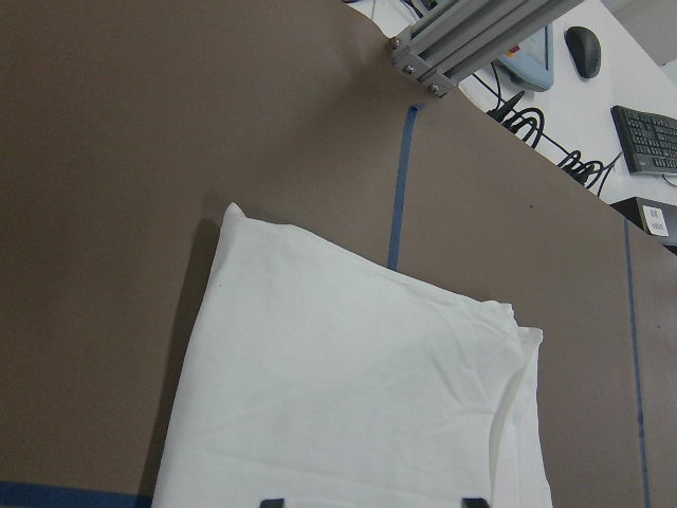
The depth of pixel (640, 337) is 0.619 m.
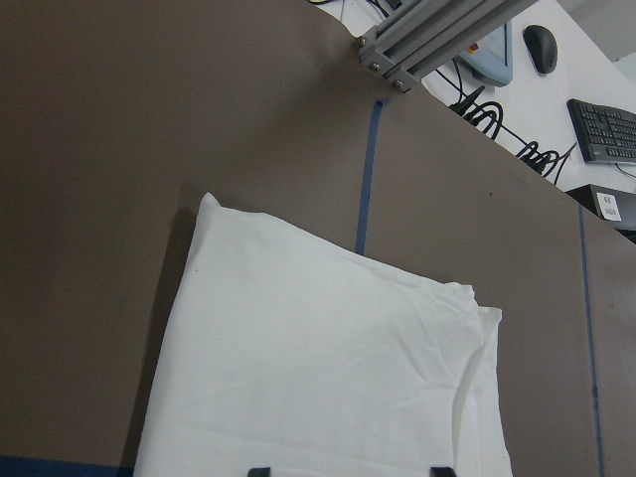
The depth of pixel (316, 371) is 0.337 m.
